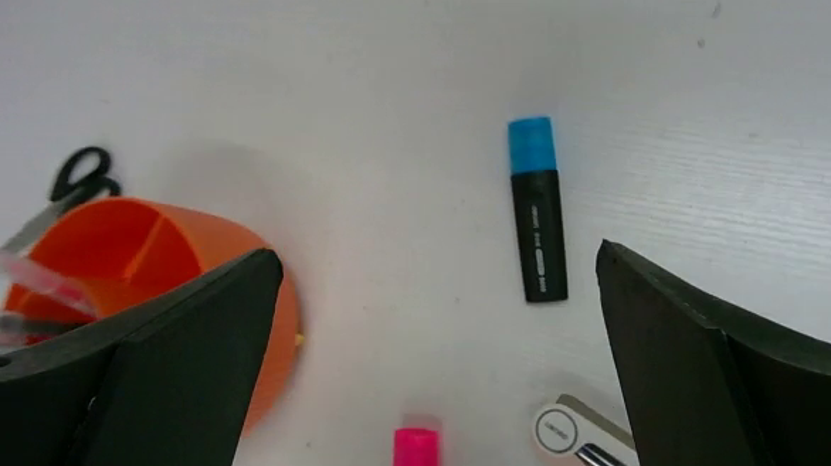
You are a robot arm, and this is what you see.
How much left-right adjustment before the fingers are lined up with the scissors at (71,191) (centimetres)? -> left 29.5 cm
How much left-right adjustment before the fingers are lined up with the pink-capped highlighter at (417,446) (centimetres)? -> left 1.6 cm
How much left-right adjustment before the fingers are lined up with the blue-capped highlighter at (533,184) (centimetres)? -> right 4.9 cm
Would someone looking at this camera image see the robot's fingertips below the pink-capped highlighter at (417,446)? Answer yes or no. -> no
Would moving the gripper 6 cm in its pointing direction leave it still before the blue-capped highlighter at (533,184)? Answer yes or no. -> yes
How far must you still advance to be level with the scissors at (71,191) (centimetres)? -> 19.5 cm
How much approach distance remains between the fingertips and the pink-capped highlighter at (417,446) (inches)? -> 0.2 in
